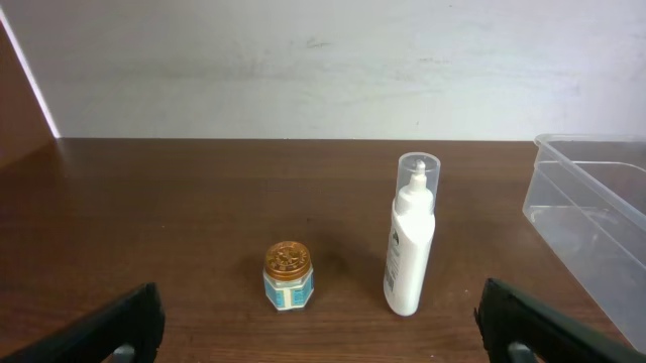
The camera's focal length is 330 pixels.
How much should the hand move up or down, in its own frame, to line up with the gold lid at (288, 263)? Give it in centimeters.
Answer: 10.9 down
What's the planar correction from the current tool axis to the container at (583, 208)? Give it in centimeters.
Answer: 25.0 right; 8.7 down
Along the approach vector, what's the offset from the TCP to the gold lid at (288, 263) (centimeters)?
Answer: 14.5
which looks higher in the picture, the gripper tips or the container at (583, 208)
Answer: the container at (583, 208)
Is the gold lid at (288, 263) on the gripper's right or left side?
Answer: left
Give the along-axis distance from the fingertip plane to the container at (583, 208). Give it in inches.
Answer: 7.8
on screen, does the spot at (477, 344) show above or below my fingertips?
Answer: below
